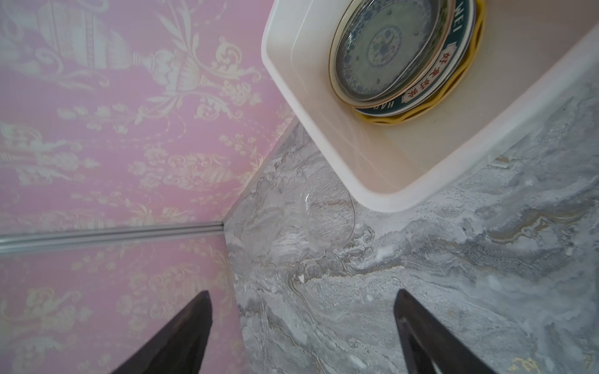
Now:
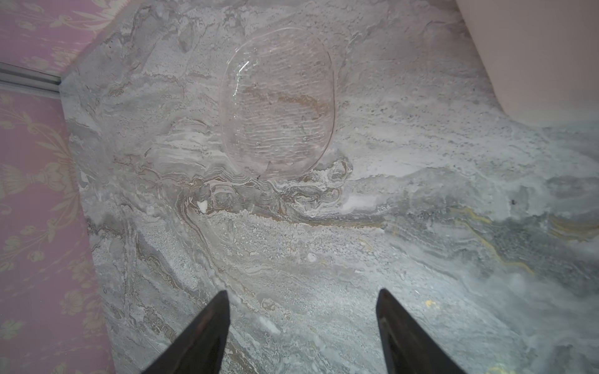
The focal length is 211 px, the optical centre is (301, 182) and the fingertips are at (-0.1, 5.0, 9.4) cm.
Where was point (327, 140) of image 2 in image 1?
[356, 220]
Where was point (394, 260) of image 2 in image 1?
[417, 286]
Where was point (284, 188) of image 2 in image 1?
[342, 254]
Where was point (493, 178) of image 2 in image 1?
[447, 218]
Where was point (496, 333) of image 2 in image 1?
[501, 326]
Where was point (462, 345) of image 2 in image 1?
[485, 343]
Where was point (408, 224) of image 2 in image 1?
[415, 258]
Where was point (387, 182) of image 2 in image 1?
[395, 235]
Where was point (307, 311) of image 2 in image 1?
[378, 341]
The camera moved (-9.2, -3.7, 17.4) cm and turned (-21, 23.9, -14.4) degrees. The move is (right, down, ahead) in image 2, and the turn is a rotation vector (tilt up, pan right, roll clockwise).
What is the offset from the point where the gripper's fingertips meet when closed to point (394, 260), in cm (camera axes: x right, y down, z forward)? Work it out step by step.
In image 1: (417, 286)
Lens distortion: small
Without the rotation = (417, 286) rotated by (21, -23.9, 14.4) degrees = (299, 206)
Disparity in x = 299 - 394 = -95 px
Pixels from centre = 299 - 301 = -2 px
Depth = (focal length * move right - pixels from centre * move ahead) / disparity = (211 * (-9.2) - (-2) * 17.4) / (-95) = (-1941.2 - (-34.8)) / (-95) = -1906.4 / (-95) = 20.1 cm
Right of the camera: about 8.9 cm
Down from the camera: about 7.0 cm
Offset = (right, down, depth) - fingertips = (8.9, 7.0, 20.1) - (-0.1, 5.0, 9.4) = (9.0, 2.0, 10.7) cm
Between the fingers? no
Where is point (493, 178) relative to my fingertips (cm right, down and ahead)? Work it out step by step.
In image 1: (447, 218)
Lens distortion: small
Without the rotation = (447, 218) rotated by (21, -23.9, 14.4) degrees = (338, 159)
Disparity in x = 338 - 493 = -155 px
Pixels from centre = 338 - 301 = 37 px
Depth = (focal length * move right - pixels from centre * move ahead) / disparity = (211 * (-9.2) - 37 * 17.4) / (-155) = (-1941.2 - 643.8) / (-155) = -2585 / (-155) = 16.7 cm
Right of the camera = (x - centre x) * depth / focal length = (493 - 301) * 16.7 / 211 = 15.2 cm
Down from the camera = (y - centre y) * depth / focal length = (178 - 182) * 16.7 / 211 = -0.3 cm
Offset = (right, down, depth) - fingertips = (15.2, -0.3, 16.7) - (-0.1, 5.0, 9.4) = (15.3, -5.3, 7.3) cm
Between the fingers? no
